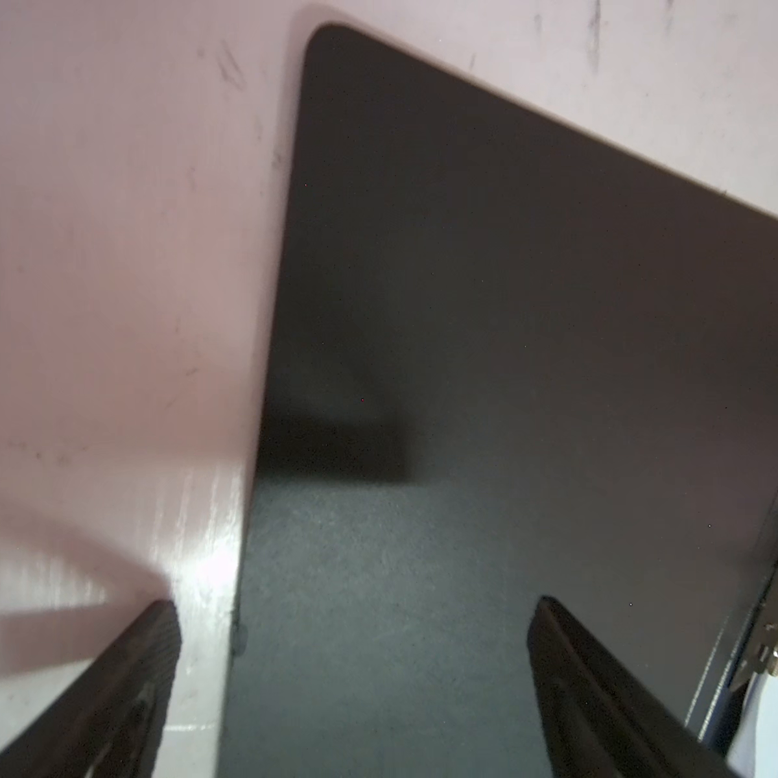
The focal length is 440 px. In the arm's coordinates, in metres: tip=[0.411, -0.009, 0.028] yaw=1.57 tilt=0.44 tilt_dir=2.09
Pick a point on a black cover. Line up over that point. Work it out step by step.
Black cover: pixel (574, 358)
Where the gripper would land: (315, 582)
Error right in the picture ≈ 0.078 m
Error up in the picture ≈ 0.049 m
Picture right, in the arm's axes = (cos(yaw), sin(yaw)) = (cos(1.57), sin(1.57)) = (0.001, 1.000)
Picture up, in the arm's axes = (-sin(yaw), cos(yaw)) = (-1.000, 0.001)
Move = error right · picture right + error up · picture up = 0.078 · (0.001, 1.000) + 0.049 · (-1.000, 0.001) = (-0.049, 0.078) m
Goal = tip + move = (0.411, -0.009) + (-0.049, 0.078) = (0.362, 0.069) m
Length of the move = √((-0.049)² + 0.078²) = 0.092 m
Lined up before moving (within 0.02 m)? 0.092 ≥ 0.02, so no
